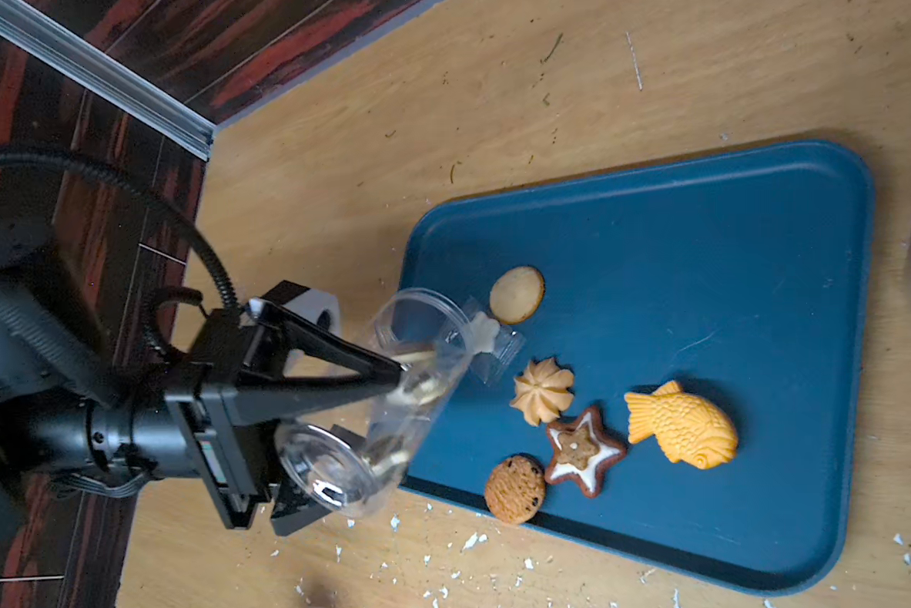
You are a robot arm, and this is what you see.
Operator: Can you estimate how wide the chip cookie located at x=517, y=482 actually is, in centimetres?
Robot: 3.6 cm
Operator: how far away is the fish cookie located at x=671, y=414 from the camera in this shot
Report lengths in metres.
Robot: 0.282 m
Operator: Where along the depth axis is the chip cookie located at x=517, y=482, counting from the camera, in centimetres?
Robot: 33.4 cm
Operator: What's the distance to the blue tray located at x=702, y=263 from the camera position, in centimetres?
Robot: 30.2 cm
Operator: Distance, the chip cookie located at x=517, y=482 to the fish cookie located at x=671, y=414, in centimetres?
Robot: 10.0 cm
